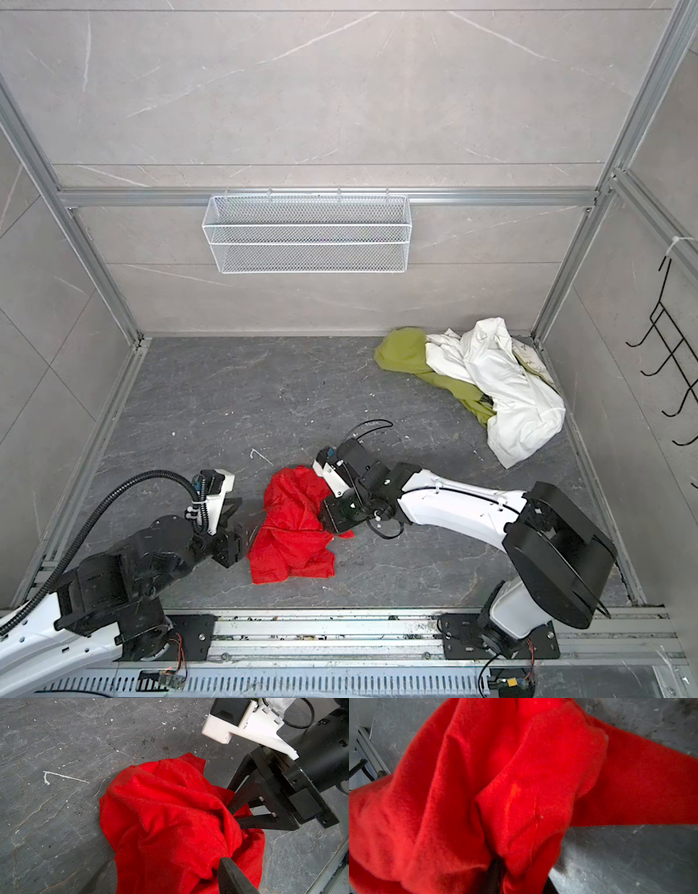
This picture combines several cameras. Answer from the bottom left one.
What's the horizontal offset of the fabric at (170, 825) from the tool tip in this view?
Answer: 0.004 m right
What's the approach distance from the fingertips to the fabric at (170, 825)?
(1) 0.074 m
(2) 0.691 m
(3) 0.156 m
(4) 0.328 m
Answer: (1) 0.074 m
